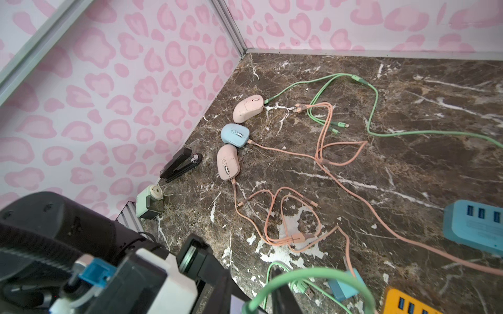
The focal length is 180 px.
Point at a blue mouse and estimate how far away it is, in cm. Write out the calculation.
Pixel: (234, 134)
Edges: (231, 144), (238, 124)
Apparent span = √((238 - 231)² + (144 - 124)²) = 21 px
Physical span ≈ 5.7 cm
Distance = focal length × physical span / apparent span = 180 × 5.7 / 21 = 48.9 cm
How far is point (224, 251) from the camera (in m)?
0.403
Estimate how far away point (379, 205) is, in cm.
30.3
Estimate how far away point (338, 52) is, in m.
0.486
